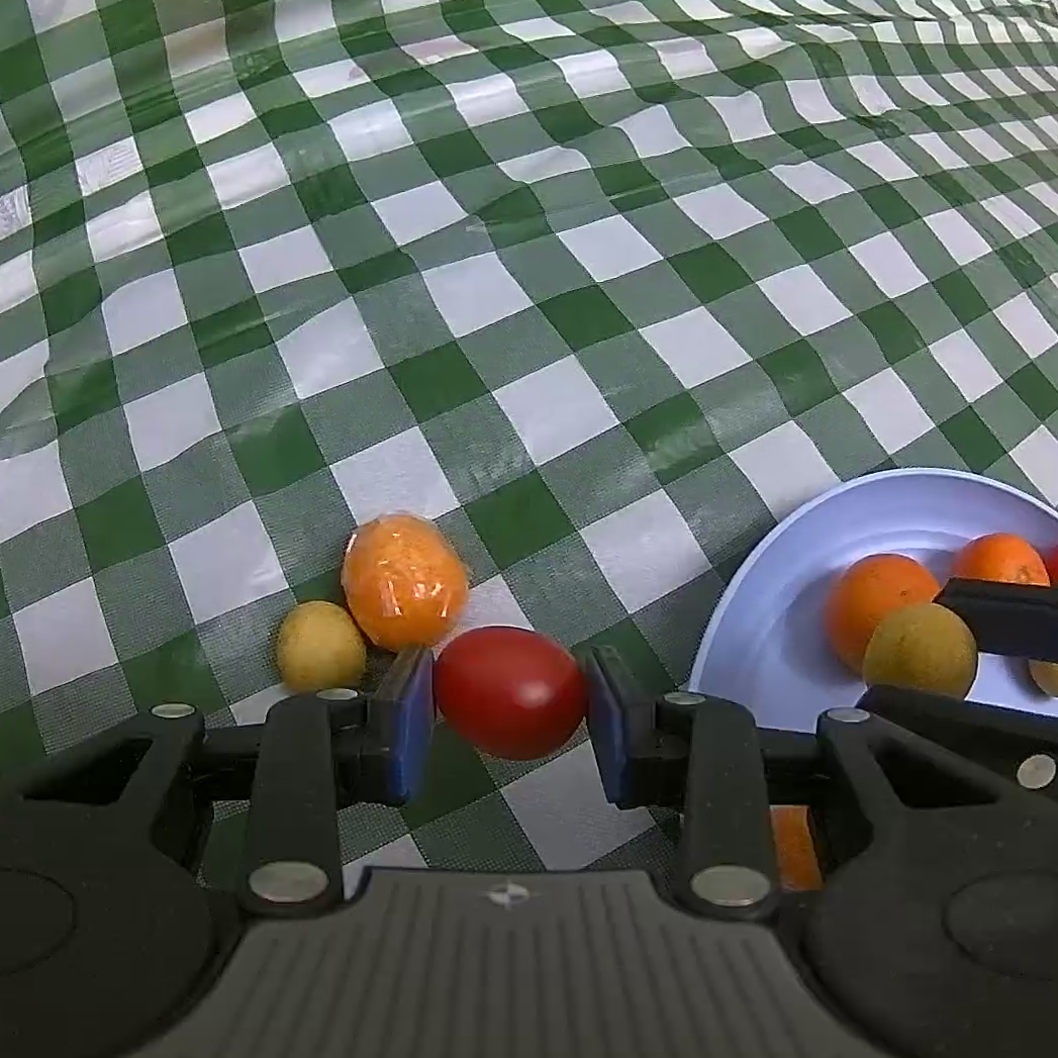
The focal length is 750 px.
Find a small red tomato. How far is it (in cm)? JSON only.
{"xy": [509, 689], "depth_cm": 14.0}
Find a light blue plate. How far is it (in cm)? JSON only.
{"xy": [767, 657], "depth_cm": 21.3}
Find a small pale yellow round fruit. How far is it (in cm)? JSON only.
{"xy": [318, 639], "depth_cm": 20.2}
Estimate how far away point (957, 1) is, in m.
0.496
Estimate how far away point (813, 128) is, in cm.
35.8
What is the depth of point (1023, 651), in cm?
13.2
